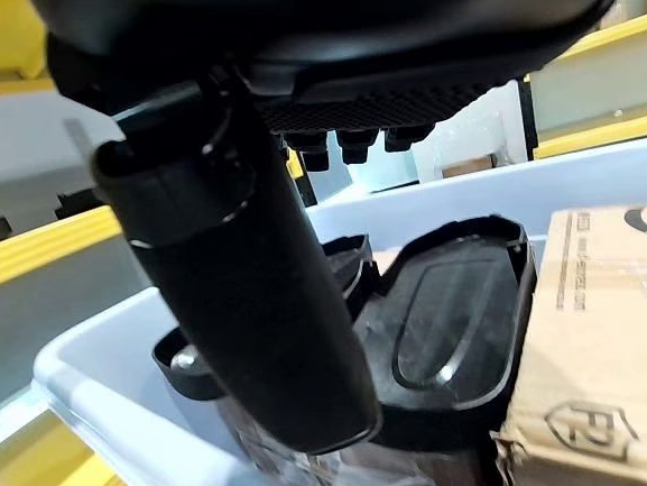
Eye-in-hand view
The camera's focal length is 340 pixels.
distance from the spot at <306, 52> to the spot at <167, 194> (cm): 3.1
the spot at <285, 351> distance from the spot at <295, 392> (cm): 1.2
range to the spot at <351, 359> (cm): 7.0
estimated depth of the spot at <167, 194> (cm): 5.1
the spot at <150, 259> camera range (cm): 5.7
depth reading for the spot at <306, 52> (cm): 5.5
